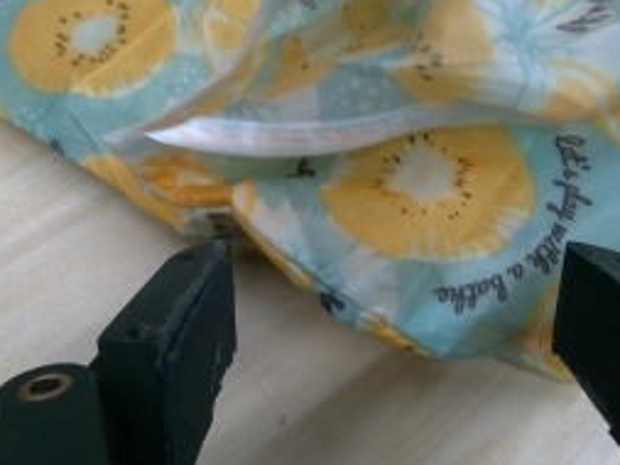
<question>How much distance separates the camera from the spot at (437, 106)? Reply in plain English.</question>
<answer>11.2 cm.</answer>
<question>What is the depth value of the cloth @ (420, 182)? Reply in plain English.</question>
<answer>Its depth is about 10.9 cm.</answer>
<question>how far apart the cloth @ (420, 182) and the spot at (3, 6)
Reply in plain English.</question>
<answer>It comes to 14.6 cm.</answer>
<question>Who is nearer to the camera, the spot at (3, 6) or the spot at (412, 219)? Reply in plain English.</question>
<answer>It's the spot at (412, 219).</answer>
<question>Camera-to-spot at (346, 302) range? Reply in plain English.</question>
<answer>10.6 cm from the camera.</answer>
